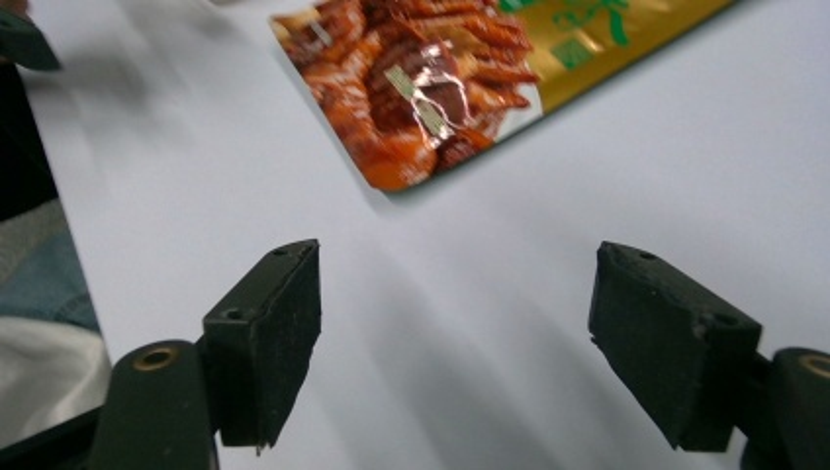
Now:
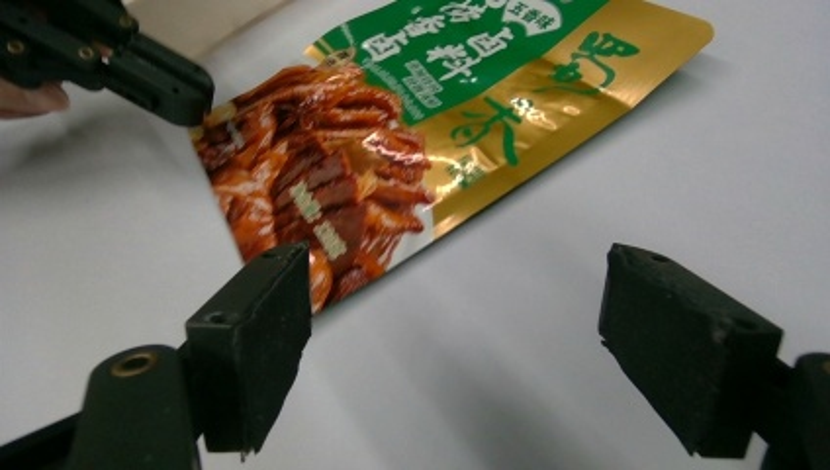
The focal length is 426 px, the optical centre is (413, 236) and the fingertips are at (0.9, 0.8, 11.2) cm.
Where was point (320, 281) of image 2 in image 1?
[422, 155]
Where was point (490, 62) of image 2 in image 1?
out of view
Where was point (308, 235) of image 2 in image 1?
[407, 115]
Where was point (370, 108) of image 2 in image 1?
[465, 0]
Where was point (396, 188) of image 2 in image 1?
[497, 70]
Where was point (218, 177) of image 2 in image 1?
[306, 70]
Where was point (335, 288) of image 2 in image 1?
[440, 158]
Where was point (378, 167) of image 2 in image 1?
[477, 50]
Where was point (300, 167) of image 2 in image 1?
[394, 53]
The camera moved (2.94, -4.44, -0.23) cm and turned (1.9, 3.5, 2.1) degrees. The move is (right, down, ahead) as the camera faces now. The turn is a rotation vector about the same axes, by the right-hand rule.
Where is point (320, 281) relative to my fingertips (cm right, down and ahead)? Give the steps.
Same point in image 1: (422, 155)
Lens distortion: small
Without the rotation = (422, 155) rotated by (-1.9, -3.5, -2.1) degrees = (393, 170)
Disparity in y = 170 - 281 = -111 px
Pixels from centre = 170 - 236 = -66 px
Depth = (focal length * move down - pixels from centre * move ahead) / disparity = (426 * (-4.44) - (-66) * (-0.23)) / (-111) = (-1891.44 - 15.18) / (-111) = -1906.62 / (-111) = 17.2 cm
Right of the camera = (x - centre x) * depth / focal length = (320 - 413) * 17.2 / 426 = -3.8 cm
Down from the camera = (y - centre y) * depth / focal length = (281 - 236) * 17.2 / 426 = 1.8 cm
Offset = (right, down, depth) - fingertips = (-3.8, 1.8, 17.2) - (0.9, 0.8, 11.2) = (-4.7, 1.0, 6.0) cm
Is that point where the fingertips would close? no
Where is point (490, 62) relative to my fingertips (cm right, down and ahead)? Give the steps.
Same point in image 1: out of view, so can't triangulate
Depth by eye: about 21.8 cm
Right of the camera = (x - centre x) * depth / focal length = (490 - 413) * 21.8 / 426 = 3.9 cm
Down from the camera = (y - centre y) * depth / focal length = (62 - 236) * 21.8 / 426 = -8.9 cm
Offset = (right, down, depth) - fingertips = (3.9, -8.9, 21.8) - (0.9, 0.8, 11.2) = (3.0, -9.7, 10.6) cm
Is that point where the fingertips would close? no
